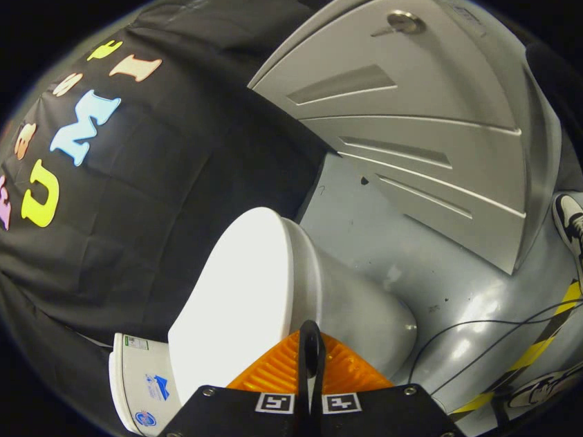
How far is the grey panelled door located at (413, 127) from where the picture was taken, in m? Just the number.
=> 0.172
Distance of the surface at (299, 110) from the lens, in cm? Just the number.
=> 34.3
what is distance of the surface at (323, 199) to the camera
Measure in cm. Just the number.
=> 94.8
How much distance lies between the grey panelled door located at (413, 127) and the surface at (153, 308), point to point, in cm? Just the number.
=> 123.6
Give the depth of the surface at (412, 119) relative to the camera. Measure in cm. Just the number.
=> 16.0
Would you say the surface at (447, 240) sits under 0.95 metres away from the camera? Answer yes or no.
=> Yes
